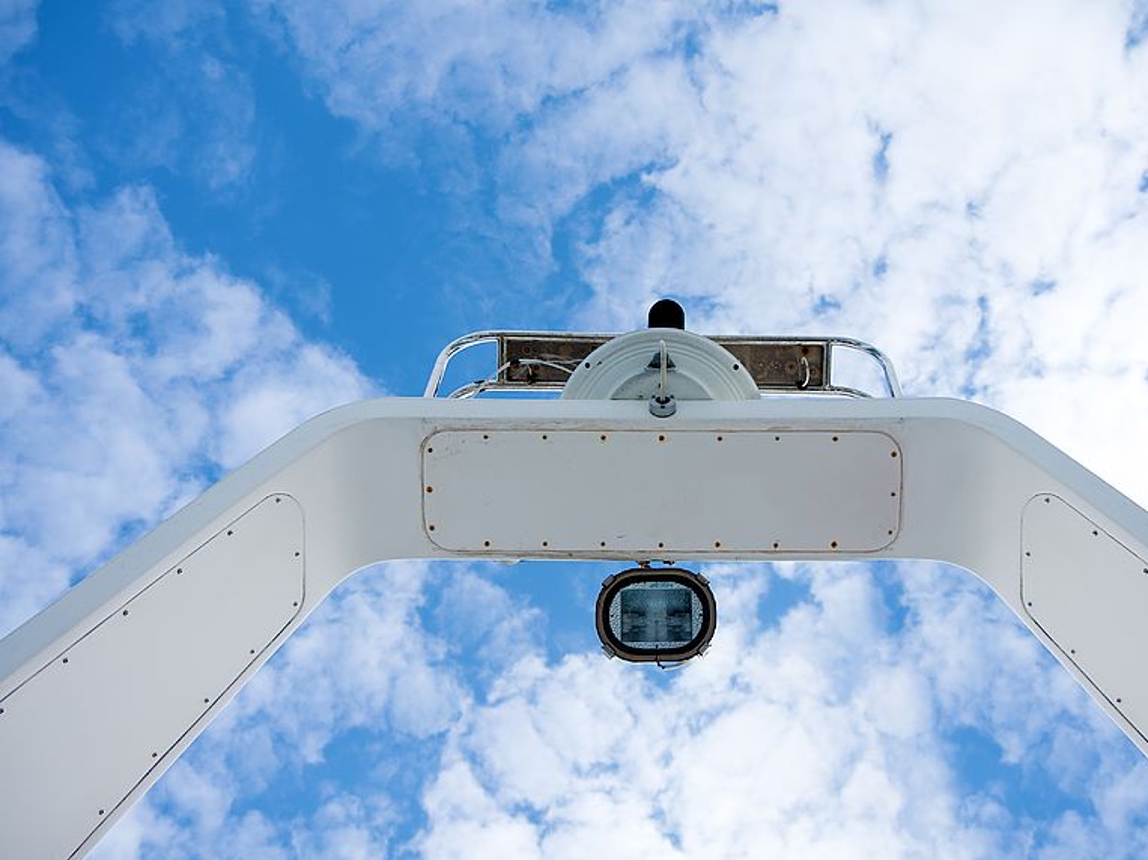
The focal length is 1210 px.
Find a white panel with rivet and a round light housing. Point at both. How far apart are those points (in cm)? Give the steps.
White panel with rivet: at (661, 492), depth ≈ 277.6 cm
Round light housing: at (656, 615), depth ≈ 281.1 cm
Offset in the image plane ≈ 28.6 cm
Depth offset = 281.1 − 277.6 = 3.5 cm
Distance = √(offset in the image plane² + depth offset²) = √(28.6² + 3.5²) = 28.8 cm
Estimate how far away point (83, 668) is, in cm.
207.5
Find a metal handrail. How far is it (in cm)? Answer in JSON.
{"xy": [531, 334], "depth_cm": 366.7}
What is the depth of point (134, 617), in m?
2.18
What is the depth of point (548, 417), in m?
2.70
